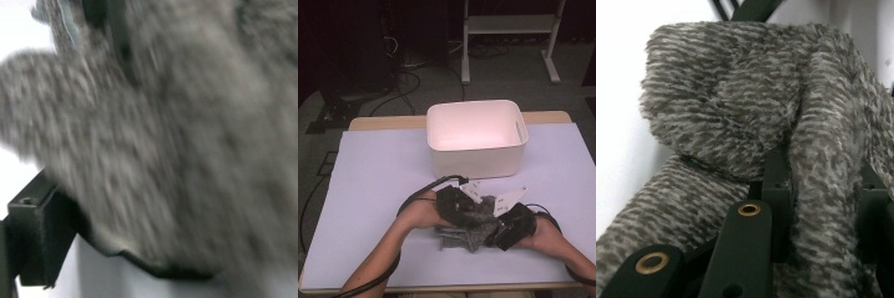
### How far off is the cloth at <774, 106> from whoever took this picture?
The camera sees the cloth at <774, 106> at a depth of 8.8 centimetres.

### What's the z-distance of pixel <692, 226> from the camera?
Measured from the camera, pixel <692, 226> is 8.9 centimetres away.

### Report the depth value at pixel <689, 134>.
Looking through the camera, pixel <689, 134> is about 9.1 centimetres away.

### I need to know: is pixel <638, 215> over 5.7 centimetres from the camera?
Yes

### Give me the direct distance from pixel <617, 159> to the cloth at <774, 106>.
Pixel <617, 159> and the cloth at <774, 106> sit about 11.3 centimetres from each other.

### Looking at this photo, is pixel <772, 173> farther from the camera than pixel <617, 159>?
No

### what is distance of pixel <775, 106> to the camera
The depth of pixel <775, 106> is 8.8 centimetres.

### How far from pixel <772, 173> is pixel <638, 215>?
A straight line from pixel <638, 215> to pixel <772, 173> would be 4.4 centimetres long.

